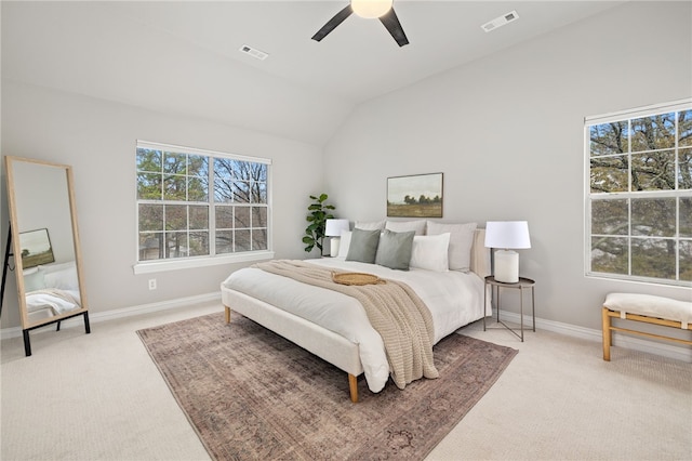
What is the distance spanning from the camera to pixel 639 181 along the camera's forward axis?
2.79 metres

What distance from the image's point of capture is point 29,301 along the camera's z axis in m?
2.83

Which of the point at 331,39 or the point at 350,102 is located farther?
the point at 350,102

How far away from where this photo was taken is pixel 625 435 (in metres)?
1.65

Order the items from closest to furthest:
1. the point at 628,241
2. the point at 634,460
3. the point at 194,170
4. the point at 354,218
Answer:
the point at 634,460, the point at 628,241, the point at 194,170, the point at 354,218

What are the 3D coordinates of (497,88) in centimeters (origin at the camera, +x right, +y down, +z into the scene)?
(179, -168, 351)

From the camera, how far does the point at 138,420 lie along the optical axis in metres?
1.82

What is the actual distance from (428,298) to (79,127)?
418 centimetres

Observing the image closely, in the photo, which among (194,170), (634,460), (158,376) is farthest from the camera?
(194,170)

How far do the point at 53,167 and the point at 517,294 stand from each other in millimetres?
5234

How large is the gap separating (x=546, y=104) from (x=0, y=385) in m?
5.35

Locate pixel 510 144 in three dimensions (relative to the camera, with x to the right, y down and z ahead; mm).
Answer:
(1898, -989, 3428)

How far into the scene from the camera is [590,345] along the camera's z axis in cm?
280

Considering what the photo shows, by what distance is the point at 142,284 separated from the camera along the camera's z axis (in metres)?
3.80

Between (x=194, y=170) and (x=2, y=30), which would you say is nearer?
(x=2, y=30)

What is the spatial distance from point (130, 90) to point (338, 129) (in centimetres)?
312

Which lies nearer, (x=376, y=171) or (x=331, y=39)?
(x=331, y=39)

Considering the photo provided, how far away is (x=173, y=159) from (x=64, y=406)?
122 inches

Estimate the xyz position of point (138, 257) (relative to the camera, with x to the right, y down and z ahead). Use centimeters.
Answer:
(-267, 34, 384)

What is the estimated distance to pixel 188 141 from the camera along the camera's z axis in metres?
4.16

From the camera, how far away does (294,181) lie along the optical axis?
5426 millimetres

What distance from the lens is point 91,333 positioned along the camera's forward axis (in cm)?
315

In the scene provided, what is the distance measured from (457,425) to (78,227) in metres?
4.10
